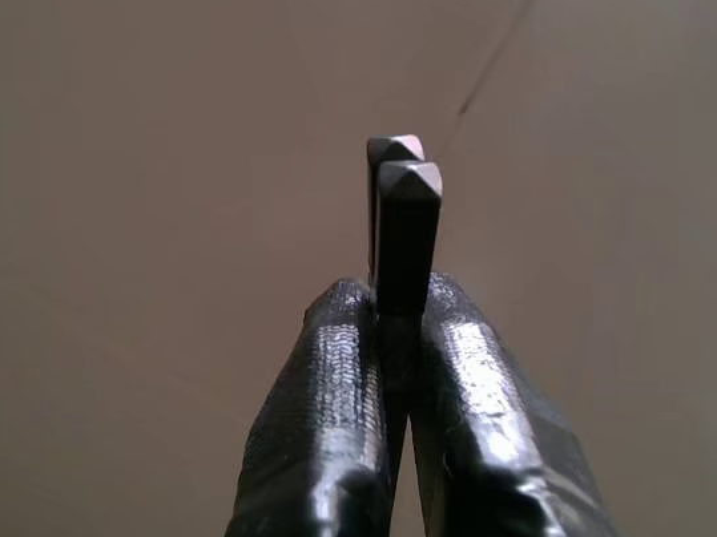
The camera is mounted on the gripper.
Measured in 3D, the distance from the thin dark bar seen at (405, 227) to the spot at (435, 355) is 1.7 centimeters.
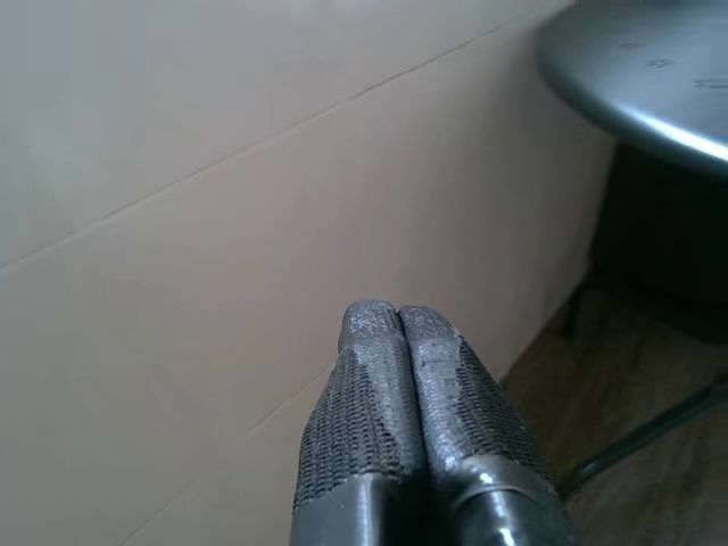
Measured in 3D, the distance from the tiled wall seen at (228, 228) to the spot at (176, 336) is 9.0 centimeters.
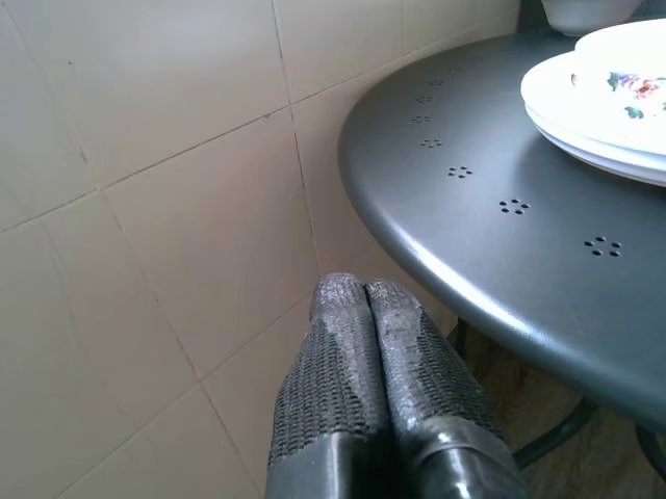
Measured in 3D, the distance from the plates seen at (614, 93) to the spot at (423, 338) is 30.9 centimeters.
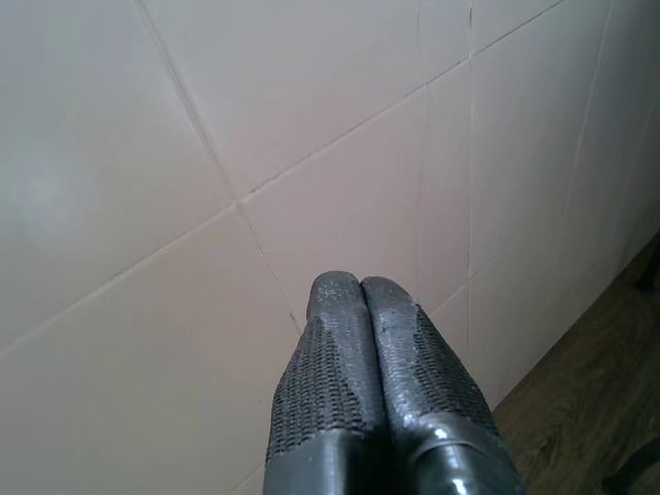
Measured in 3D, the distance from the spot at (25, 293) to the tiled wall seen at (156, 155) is 8.3 centimeters.
